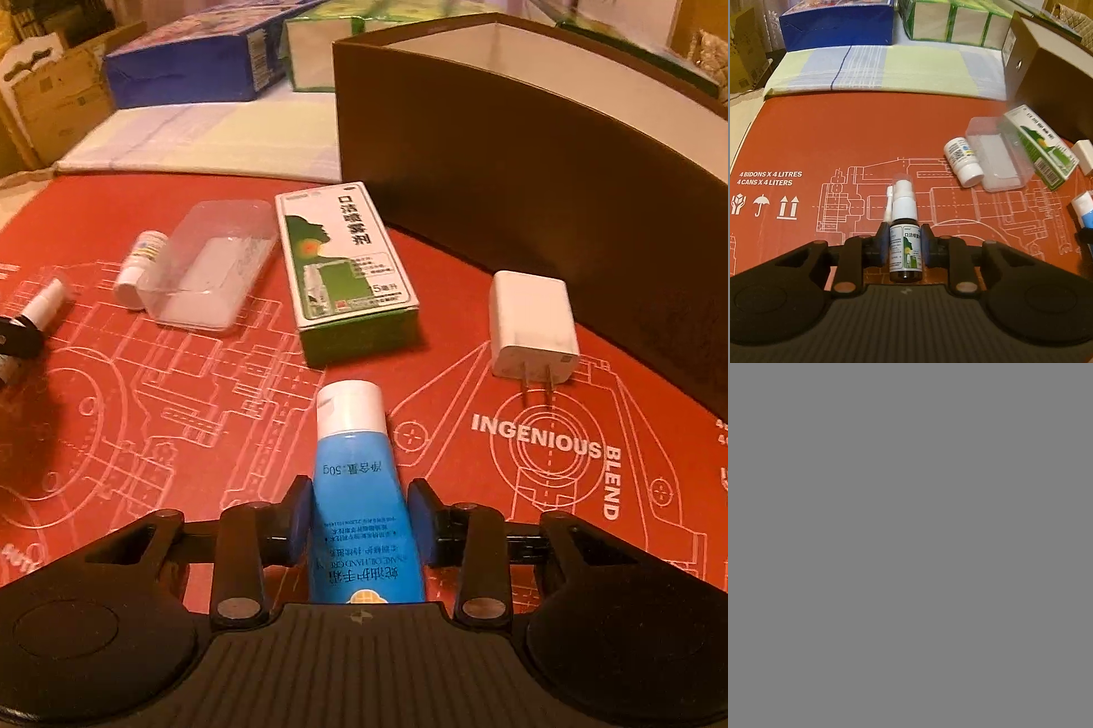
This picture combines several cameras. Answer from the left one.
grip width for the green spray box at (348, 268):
5 centimetres
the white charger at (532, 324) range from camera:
18 centimetres
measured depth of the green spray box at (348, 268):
20 centimetres
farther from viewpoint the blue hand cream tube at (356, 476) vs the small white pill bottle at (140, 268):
the small white pill bottle
